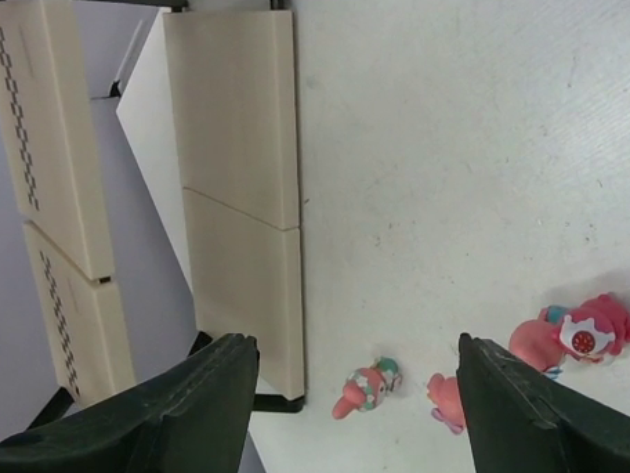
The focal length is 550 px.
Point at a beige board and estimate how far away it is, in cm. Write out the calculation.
Location: (31, 39)
Edges: (21, 0), (82, 271)
Span in pixels = √((82 − 21)² + (271 − 0)²) = 278 px
Physical span ≈ 22.8 cm
Depth = focal length × physical span / span in pixels = 550 × 22.8 / 278 = 45.1 cm
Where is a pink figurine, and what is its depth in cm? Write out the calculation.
Location: (448, 412)
Edges: (439, 374), (450, 430)
Span in pixels = √((450 − 439)² + (430 − 374)²) = 57 px
Physical span ≈ 4.5 cm
Depth = focal length × physical span / span in pixels = 550 × 4.5 / 57 = 43.4 cm
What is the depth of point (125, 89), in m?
0.895
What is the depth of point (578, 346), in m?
0.327
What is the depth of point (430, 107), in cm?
44.5
